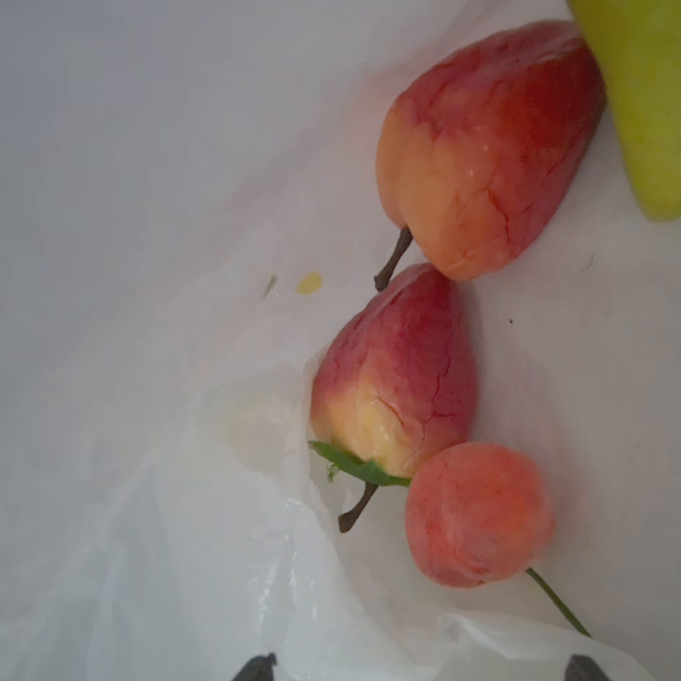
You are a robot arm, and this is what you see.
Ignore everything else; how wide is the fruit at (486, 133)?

About 61 mm.

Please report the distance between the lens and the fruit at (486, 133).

About 119 mm.

